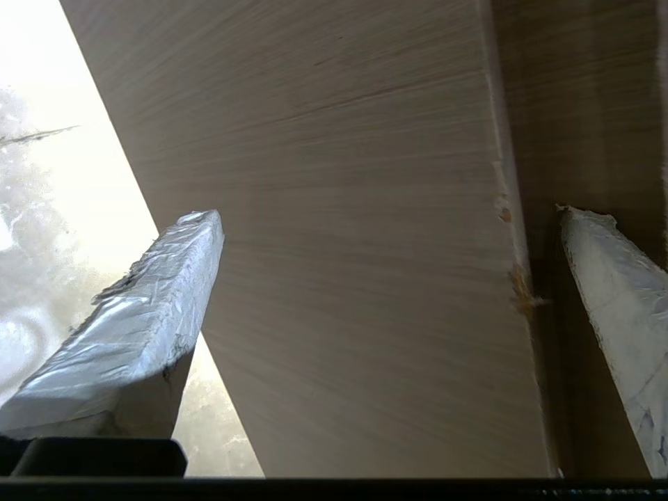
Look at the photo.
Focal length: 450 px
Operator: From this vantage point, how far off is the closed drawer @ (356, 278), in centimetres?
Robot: About 17.0 centimetres from the camera.
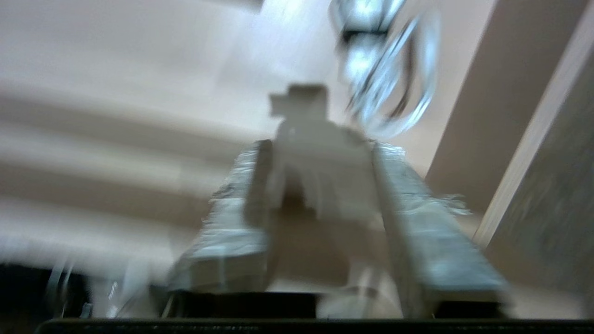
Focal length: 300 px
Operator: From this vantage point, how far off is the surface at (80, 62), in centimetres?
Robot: About 27.9 centimetres from the camera.
